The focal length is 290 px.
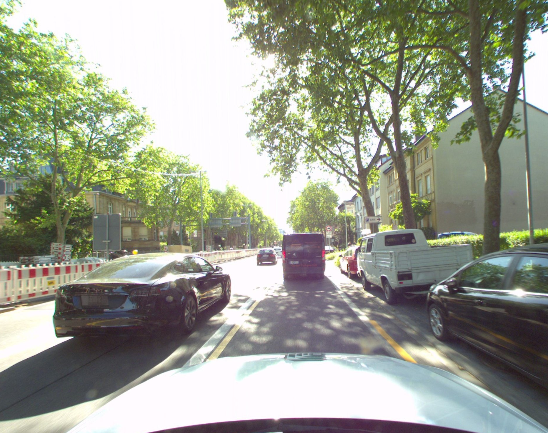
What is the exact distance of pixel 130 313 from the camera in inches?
160

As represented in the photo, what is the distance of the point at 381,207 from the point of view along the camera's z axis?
140 ft

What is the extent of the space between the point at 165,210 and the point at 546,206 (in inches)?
1816

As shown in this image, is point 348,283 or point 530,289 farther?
point 348,283

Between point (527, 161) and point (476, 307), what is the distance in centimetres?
1105

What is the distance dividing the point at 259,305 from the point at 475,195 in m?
28.6

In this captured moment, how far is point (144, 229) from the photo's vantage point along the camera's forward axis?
52521mm

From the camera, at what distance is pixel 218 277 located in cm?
741

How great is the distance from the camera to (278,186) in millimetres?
22070

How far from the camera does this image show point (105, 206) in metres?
48.7

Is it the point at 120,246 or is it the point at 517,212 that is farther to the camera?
the point at 517,212

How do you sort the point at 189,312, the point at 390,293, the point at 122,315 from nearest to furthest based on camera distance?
the point at 122,315, the point at 189,312, the point at 390,293

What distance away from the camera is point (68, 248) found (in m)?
27.4

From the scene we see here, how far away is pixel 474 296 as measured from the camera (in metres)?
3.10

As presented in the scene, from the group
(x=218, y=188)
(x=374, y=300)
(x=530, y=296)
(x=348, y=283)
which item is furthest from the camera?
(x=218, y=188)

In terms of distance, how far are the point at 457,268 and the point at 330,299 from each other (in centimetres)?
450

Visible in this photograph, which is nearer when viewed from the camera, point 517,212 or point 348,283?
point 348,283

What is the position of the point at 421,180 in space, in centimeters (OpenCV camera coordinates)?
(1661, -398, 3105)

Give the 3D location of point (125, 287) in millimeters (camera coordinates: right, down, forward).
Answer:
(-2061, 997, 4130)

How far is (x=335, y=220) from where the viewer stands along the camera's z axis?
6736 centimetres

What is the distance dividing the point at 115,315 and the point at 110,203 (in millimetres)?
52836

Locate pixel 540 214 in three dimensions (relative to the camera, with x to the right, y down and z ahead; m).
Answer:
(26.40, -0.28, 26.08)

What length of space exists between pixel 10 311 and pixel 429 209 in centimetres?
3138
